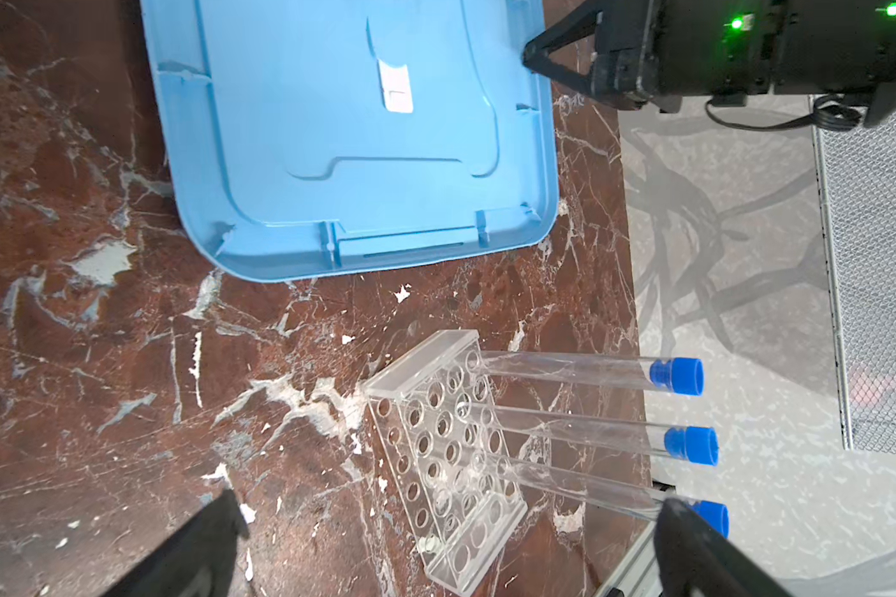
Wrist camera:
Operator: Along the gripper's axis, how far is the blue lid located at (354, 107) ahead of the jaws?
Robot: about 21.2 cm
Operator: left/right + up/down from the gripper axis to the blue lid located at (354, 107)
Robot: 5.0 cm left, then 5.9 cm up
